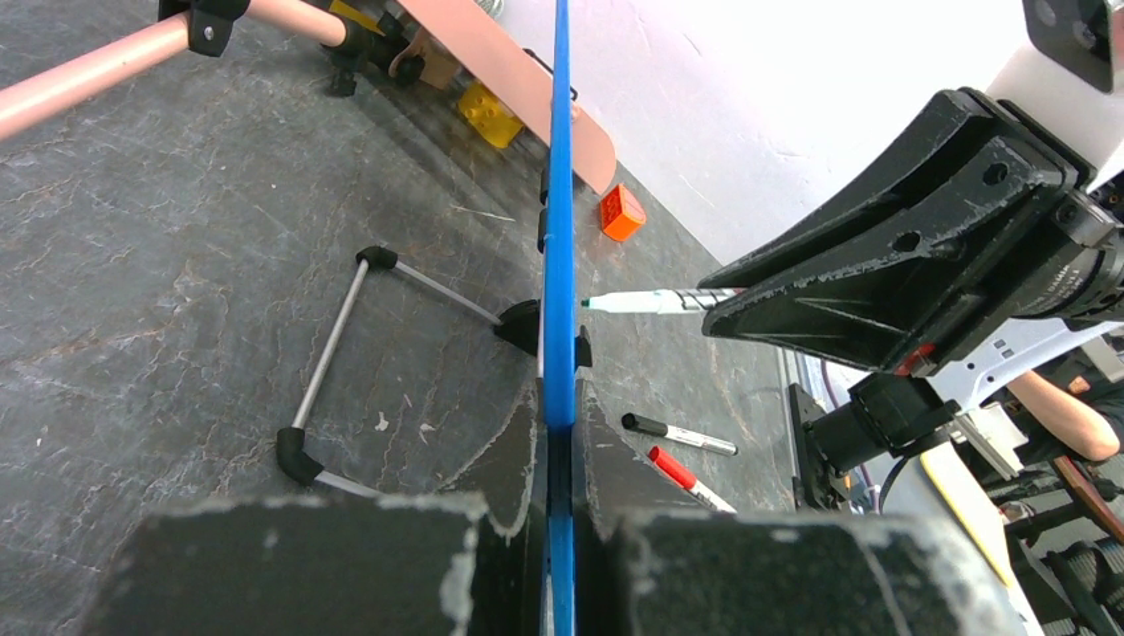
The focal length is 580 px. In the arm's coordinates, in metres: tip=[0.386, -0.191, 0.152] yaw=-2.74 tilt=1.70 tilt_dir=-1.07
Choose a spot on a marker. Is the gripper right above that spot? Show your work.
Marker: at (642, 424)
Where the gripper would land: (343, 588)
Offset right in the image ≈ 0.181 m
Offset up in the image ≈ 0.170 m
Image right, in the arm's axes = (cos(yaw), sin(yaw)) = (cos(-2.74), sin(-2.74)) = (-0.920, -0.391)
Image up, in the arm's axes = (-sin(yaw), cos(yaw)) = (0.391, -0.920)
Move = offset right * image right + offset up * image up = 0.181 * (-0.920, -0.391) + 0.170 * (0.391, -0.920) = (-0.100, -0.227) m
New position = tip + move = (0.386, -0.191) + (-0.100, -0.227) = (0.286, -0.418) m
Distance to move = sqrt((-0.100)^2 + (-0.227)^2) = 0.248 m
Lined up (within 0.02 m)? 0.248 >= 0.02, so no
